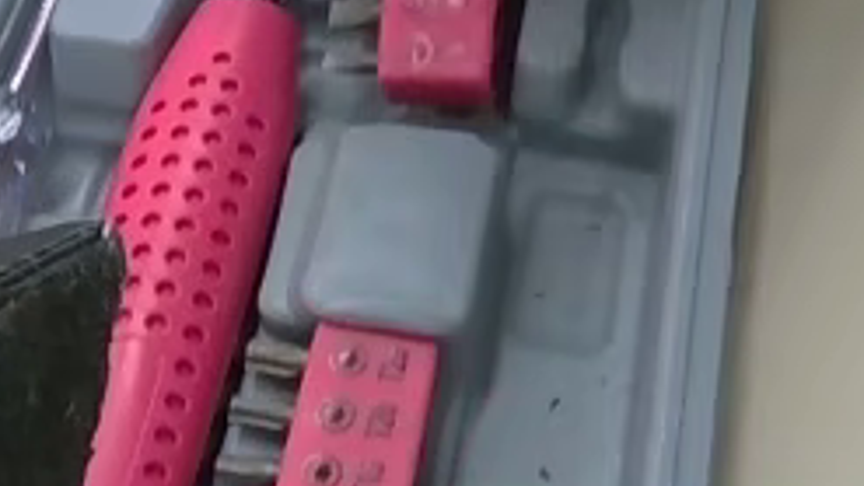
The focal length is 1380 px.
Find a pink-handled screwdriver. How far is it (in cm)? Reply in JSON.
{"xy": [215, 131], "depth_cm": 18.2}
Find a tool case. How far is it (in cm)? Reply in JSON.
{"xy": [550, 236], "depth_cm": 20.0}
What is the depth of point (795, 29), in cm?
23.5
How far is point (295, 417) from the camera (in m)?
0.17
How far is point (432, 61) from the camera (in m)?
0.19
